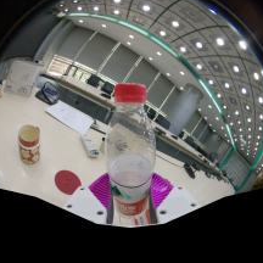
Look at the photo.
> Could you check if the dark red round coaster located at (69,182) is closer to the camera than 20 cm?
no
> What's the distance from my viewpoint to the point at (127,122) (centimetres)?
I'd say 8.6 cm.
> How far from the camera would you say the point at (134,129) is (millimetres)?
About 86 mm from the camera.
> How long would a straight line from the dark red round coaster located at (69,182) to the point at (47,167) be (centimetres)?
About 8.7 cm apart.
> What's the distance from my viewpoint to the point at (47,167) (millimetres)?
It's about 240 mm away.
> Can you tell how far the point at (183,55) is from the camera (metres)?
Estimated at 2.192 m.
